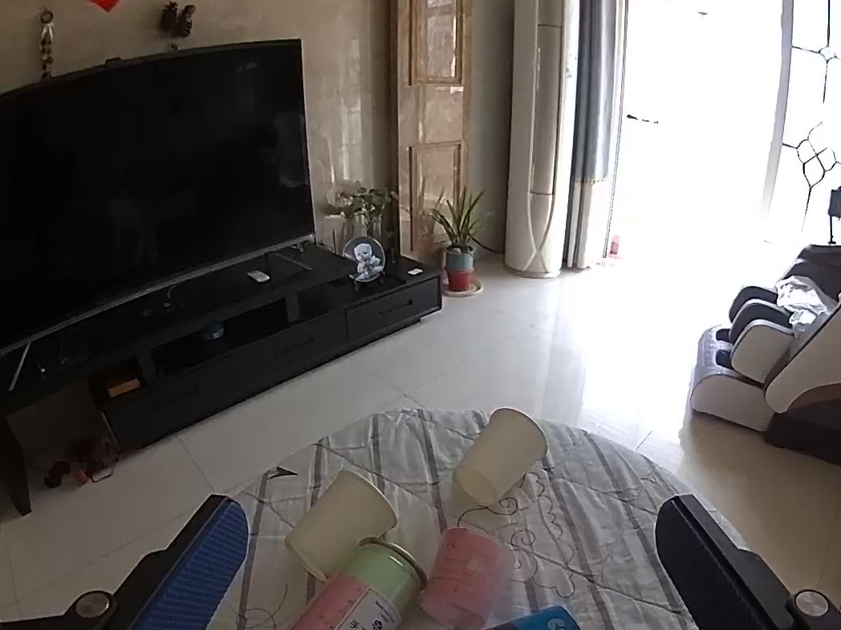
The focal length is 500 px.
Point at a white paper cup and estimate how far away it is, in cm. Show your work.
Position in the image: (500, 454)
Edge pixels: (463, 490), (533, 420)
Apparent span = sqrt((533 - 463)**2 + (490 - 420)**2) = 99 px
Real span ~ 10.3 cm
Depth = focal length * real span / apparent span = 500 * 10.3 / 99 = 52.0 cm
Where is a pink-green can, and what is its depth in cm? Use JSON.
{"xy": [347, 620], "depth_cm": 31.6}
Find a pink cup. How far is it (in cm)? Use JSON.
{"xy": [465, 575], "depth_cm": 36.2}
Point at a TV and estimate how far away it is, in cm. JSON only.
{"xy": [123, 190], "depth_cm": 132.6}
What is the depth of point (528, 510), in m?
0.49
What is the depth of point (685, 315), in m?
2.51
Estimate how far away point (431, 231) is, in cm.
258.0
